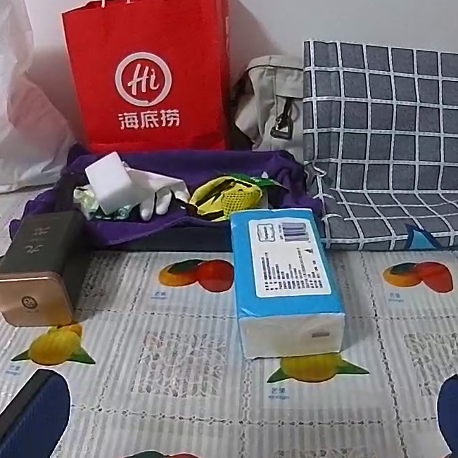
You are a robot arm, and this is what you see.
**As the image shows it, is the grey checked cushion near 392,119 left or right of the gold-ended dark box near 36,283?**
Right.

**Looking at the picture, would you say the gold-ended dark box near 36,283 is left or right of the white sponge block near 114,188?**
Left.

**Would carrying the grey checked cushion near 392,119 to the gold-ended dark box near 36,283 move it farther from the camera or closer to the camera?**
Closer.

**In terms of the image's left and right, which way does the grey bag near 271,84 go to reach the gold-ended dark box near 36,283?**
Left.

**Looking at the picture, would you say the blue tissue pack is left or right of the white sponge block near 114,188?**
Right.

**Is the blue tissue pack more than 18 centimeters wide from edge to edge?**
Nope.

